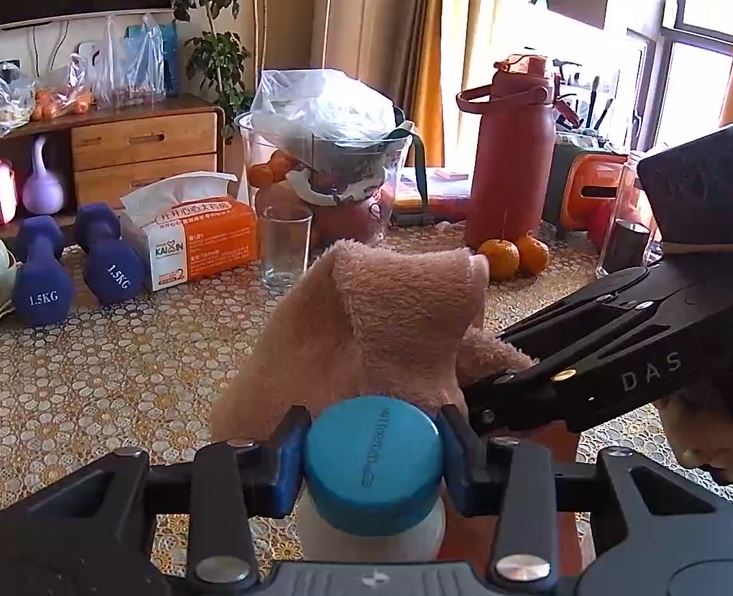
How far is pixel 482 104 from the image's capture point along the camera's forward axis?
582mm

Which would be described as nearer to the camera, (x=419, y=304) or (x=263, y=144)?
(x=419, y=304)

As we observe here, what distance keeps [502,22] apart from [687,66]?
1.572m

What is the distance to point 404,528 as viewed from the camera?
118mm

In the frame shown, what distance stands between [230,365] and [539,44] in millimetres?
2063

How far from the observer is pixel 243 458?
10.3 centimetres

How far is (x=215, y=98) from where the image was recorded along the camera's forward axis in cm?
167.3

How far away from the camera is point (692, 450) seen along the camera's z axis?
184mm

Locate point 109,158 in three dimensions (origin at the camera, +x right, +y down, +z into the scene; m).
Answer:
(-0.816, -0.441, 1.438)

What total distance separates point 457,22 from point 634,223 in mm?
1270

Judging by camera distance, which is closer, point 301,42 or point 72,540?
point 72,540

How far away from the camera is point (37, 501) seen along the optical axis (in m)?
0.068

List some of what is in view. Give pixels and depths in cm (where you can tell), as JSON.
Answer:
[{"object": "patterned table", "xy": [37, 388], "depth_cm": 35.1}, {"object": "tissue box", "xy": [194, 244], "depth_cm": 50.5}, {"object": "glass", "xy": [287, 248]}, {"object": "red flask", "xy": [509, 155], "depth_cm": 59.9}, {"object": "towel", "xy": [372, 319], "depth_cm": 15.7}]

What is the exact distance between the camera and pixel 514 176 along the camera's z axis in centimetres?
60.6

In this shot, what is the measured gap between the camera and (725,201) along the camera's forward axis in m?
0.168

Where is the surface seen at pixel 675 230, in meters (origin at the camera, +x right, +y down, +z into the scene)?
(0.141, -0.031, 0.203)

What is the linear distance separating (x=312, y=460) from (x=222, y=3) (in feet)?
5.914

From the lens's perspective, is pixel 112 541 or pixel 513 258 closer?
pixel 112 541
